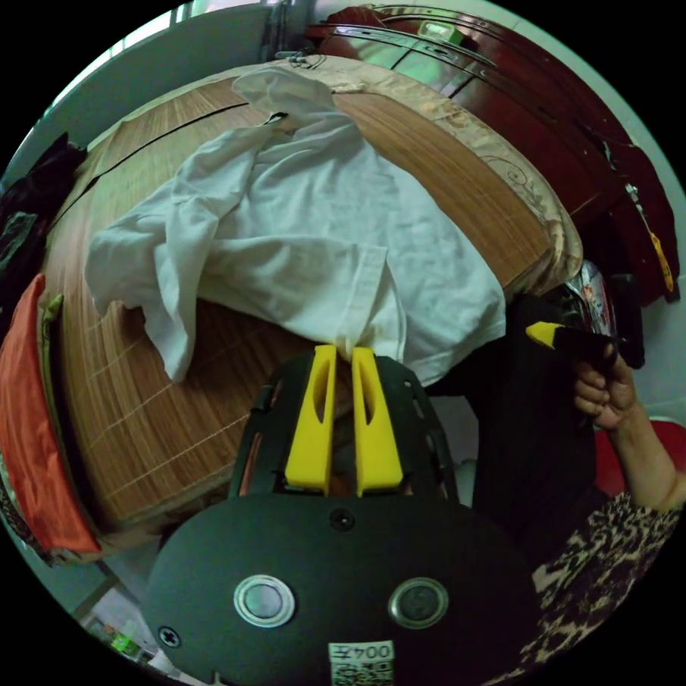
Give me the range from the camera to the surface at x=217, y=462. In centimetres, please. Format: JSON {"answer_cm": 21.7}
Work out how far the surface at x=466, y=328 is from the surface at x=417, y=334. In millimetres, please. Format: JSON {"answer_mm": 90}
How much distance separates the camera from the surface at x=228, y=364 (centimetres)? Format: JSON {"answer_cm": 24.8}
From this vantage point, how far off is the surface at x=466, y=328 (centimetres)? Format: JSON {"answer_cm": 30.0}
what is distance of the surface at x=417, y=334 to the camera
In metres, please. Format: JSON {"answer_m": 0.288}
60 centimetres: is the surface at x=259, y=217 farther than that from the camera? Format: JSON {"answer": false}
